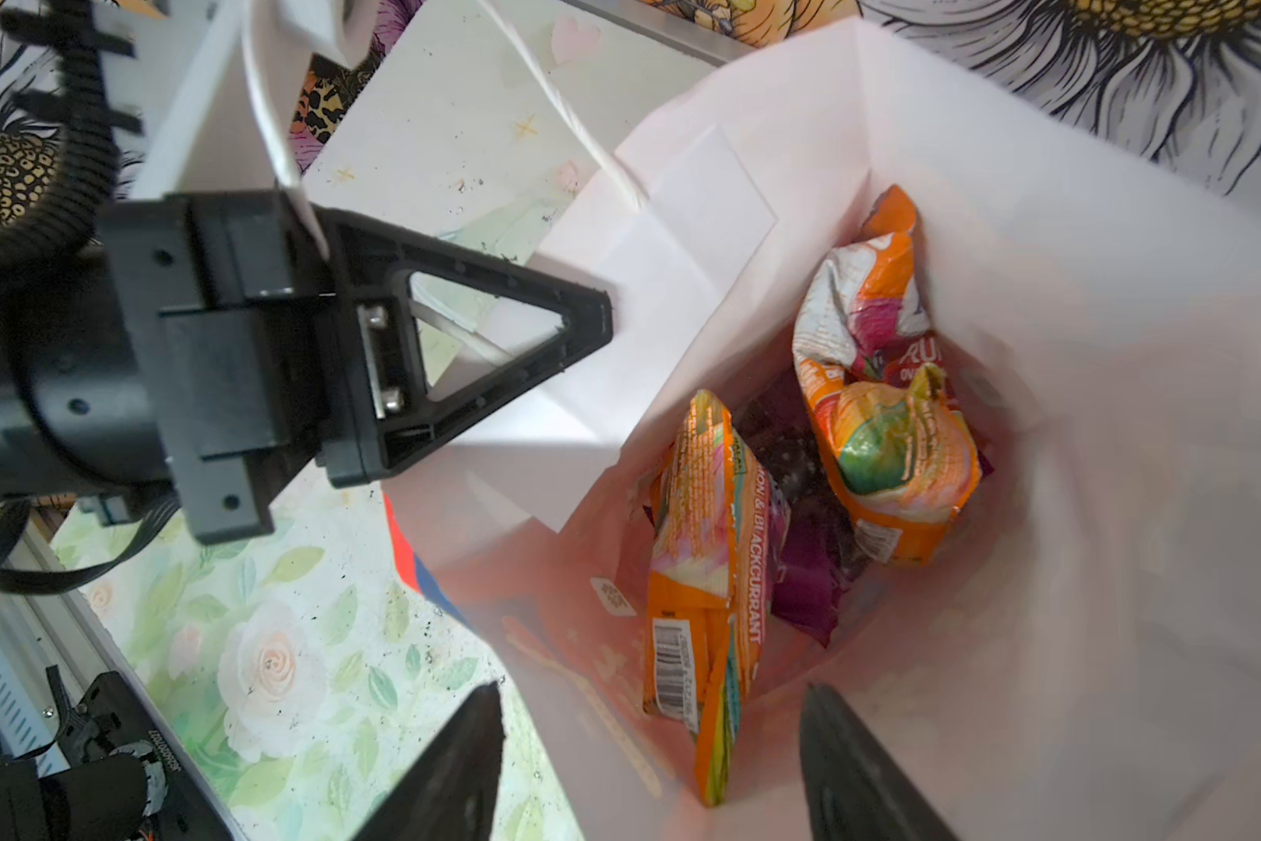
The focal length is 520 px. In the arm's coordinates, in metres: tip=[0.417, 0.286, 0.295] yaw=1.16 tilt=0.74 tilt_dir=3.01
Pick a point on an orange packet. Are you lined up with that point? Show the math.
Orange packet: pixel (699, 567)
Spot straight below the gripper: (710, 635)
Error right in the image ≈ -0.004 m
Error up in the image ≈ 0.021 m
Image right, in the arm's axes = (cos(yaw), sin(yaw)) = (cos(1.16), sin(1.16)) = (0.399, 0.917)
Image up, in the arm's axes = (-sin(yaw), cos(yaw)) = (-0.917, 0.399)
Move = error right * image right + error up * image up = -0.004 * (0.399, 0.917) + 0.021 * (-0.917, 0.399) = (-0.021, 0.005) m
New position = tip + move = (0.417, 0.286) + (-0.021, 0.005) = (0.396, 0.291) m
Distance to move = sqrt((-0.021)^2 + 0.005^2) = 0.022 m
Lined up (within 0.02 m)? 0.022 >= 0.02, so no
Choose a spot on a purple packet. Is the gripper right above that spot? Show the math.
Purple packet: pixel (804, 575)
Spot straight below the gripper: (710, 635)
Error right in the image ≈ 0.037 m
Error up in the image ≈ 0.014 m
Image right, in the arm's axes = (cos(yaw), sin(yaw)) = (cos(1.16), sin(1.16)) = (0.399, 0.917)
Image up, in the arm's axes = (-sin(yaw), cos(yaw)) = (-0.917, 0.399)
Move = error right * image right + error up * image up = 0.037 * (0.399, 0.917) + 0.014 * (-0.917, 0.399) = (0.002, 0.040) m
New position = tip + move = (0.417, 0.286) + (0.002, 0.040) = (0.419, 0.326) m
Distance to move = sqrt(0.002^2 + 0.040^2) = 0.040 m
Lined up (within 0.02 m)? 0.040 >= 0.02, so no
